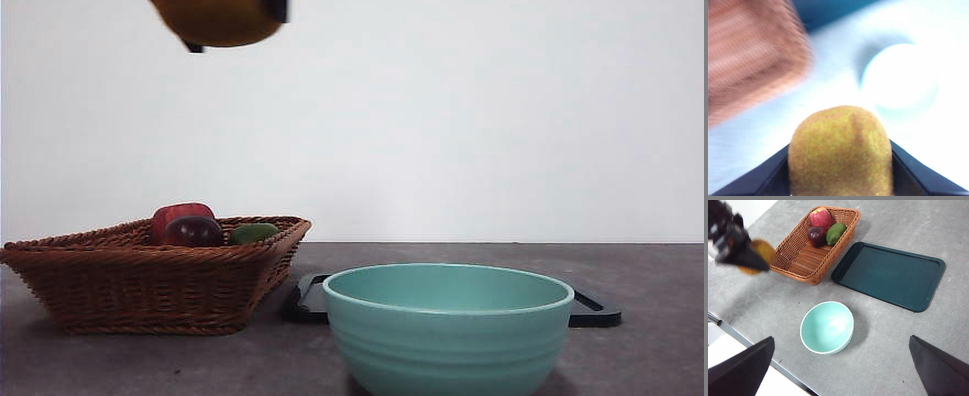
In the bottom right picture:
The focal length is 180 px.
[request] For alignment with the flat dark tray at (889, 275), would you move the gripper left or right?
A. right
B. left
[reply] A. right
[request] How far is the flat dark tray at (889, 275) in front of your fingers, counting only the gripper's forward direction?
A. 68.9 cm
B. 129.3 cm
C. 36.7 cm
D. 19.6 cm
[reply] C. 36.7 cm
